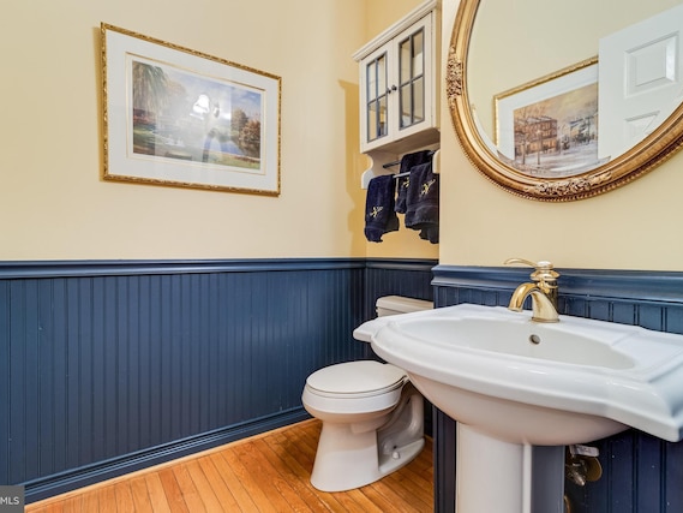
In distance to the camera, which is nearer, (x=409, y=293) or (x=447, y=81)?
(x=447, y=81)

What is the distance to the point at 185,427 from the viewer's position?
1.57 meters

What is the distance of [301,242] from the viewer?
6.34 ft

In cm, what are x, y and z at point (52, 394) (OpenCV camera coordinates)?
(-110, 52, 129)

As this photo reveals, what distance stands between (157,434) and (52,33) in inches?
64.7

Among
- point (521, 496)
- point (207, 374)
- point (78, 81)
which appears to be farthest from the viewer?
point (207, 374)

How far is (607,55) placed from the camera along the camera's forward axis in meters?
0.89

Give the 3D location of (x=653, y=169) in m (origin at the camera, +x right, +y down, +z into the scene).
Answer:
(0.68, -0.19, 0.80)

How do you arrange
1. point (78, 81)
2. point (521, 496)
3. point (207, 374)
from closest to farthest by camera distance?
1. point (521, 496)
2. point (78, 81)
3. point (207, 374)

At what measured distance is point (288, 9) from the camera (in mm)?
1830

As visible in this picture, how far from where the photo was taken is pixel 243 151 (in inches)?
66.9

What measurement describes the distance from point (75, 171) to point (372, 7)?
1.84 metres

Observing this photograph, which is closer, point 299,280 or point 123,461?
point 123,461

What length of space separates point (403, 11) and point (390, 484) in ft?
7.43

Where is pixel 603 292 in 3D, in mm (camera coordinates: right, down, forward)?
(612, 84, 858)

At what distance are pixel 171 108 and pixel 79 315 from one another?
0.93 metres

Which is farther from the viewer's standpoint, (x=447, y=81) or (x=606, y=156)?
(x=447, y=81)

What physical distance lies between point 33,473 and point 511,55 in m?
2.17

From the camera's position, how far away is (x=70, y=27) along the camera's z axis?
129cm

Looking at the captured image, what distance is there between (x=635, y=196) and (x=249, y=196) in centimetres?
146

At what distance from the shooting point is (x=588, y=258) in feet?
2.96

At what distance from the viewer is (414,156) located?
5.38 feet

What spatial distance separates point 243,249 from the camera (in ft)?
5.68
